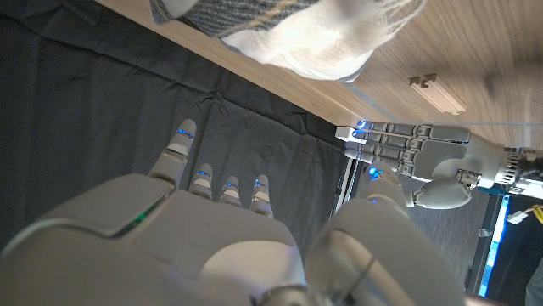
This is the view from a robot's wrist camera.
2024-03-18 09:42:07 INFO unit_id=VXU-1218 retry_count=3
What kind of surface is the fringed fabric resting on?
It is resting on a light brown surface with a wood grain.
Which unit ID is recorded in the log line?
VXU-1218
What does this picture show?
Two pale robotic hands with small blue lights are seen near a wooden surface with a fringed, patterned cloth on it and dark fabric alongside.
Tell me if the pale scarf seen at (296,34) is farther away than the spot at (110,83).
No.
